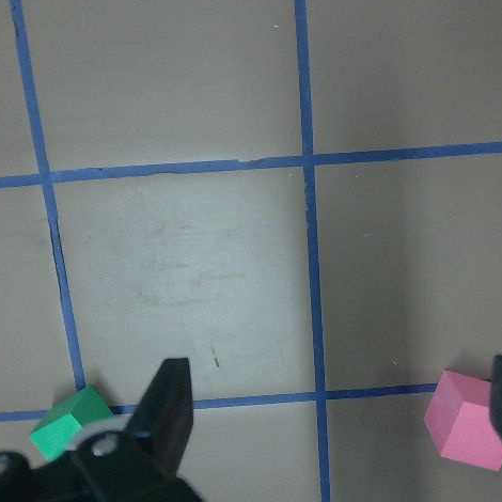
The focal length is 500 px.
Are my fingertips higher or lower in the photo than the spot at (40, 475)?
In the photo, the fingertips appear higher than the spot at (40, 475).
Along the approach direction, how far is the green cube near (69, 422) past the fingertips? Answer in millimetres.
Measured along the approach axis, the fingertips are short of the green cube near (69, 422) by 260 millimetres.
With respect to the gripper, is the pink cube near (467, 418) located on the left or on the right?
For alignment with the pink cube near (467, 418), the direction of travel is right.
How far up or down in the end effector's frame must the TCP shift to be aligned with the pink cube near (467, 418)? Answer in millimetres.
The gripper's vertical error to the pink cube near (467, 418), expressed in its own frame, is 177 millimetres down.
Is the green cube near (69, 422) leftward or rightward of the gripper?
With the gripper as reference, the green cube near (69, 422) sits to the left.
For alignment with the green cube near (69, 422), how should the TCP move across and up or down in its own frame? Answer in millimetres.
The alignment correction needed for the green cube near (69, 422) in gripper coordinates is 232 millimetres to the left and 183 millimetres down.
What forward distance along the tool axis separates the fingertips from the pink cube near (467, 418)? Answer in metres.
Measured along the approach axis, the fingertips are short of the pink cube near (467, 418) by 0.267 metres.
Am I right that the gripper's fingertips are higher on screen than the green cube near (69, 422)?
Yes.
